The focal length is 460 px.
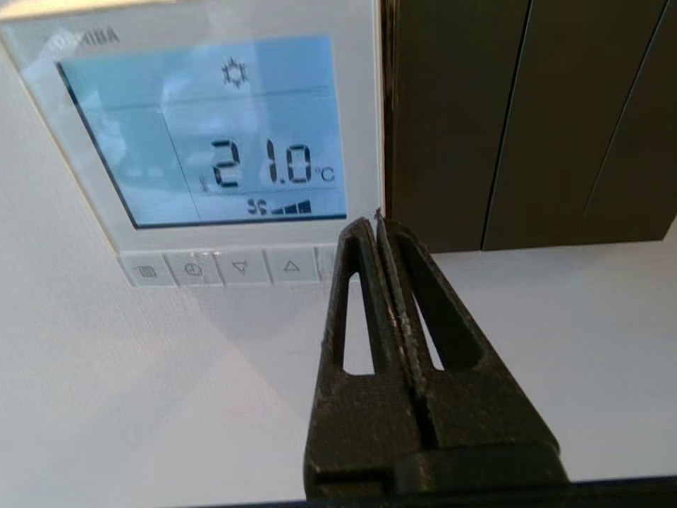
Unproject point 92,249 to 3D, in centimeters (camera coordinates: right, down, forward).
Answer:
(-9.1, -0.2, 16.3)

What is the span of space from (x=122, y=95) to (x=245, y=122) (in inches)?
1.19

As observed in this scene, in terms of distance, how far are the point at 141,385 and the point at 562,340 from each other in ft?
0.620

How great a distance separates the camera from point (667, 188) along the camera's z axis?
0.431ft

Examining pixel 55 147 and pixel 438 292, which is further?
pixel 55 147

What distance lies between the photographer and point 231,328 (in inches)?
7.42

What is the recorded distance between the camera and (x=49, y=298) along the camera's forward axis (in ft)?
0.586

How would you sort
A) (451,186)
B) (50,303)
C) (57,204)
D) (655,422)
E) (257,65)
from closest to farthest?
(257,65)
(451,186)
(57,204)
(50,303)
(655,422)

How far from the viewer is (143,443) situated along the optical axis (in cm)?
24.2

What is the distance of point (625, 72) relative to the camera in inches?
4.28

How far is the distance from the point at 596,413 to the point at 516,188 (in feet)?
0.479

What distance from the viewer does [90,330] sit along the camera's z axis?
0.625ft

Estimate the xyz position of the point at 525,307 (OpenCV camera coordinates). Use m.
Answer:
(0.071, 0.020, 0.176)

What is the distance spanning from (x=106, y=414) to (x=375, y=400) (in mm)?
205

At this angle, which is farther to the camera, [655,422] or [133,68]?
[655,422]

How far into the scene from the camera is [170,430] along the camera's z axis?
9.27 inches

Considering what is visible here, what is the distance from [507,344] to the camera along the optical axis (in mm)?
189

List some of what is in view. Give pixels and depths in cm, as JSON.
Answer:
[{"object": "plain black square plate", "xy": [459, 120], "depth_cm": 11.5}, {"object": "panel", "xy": [198, 140], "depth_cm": 11.5}]
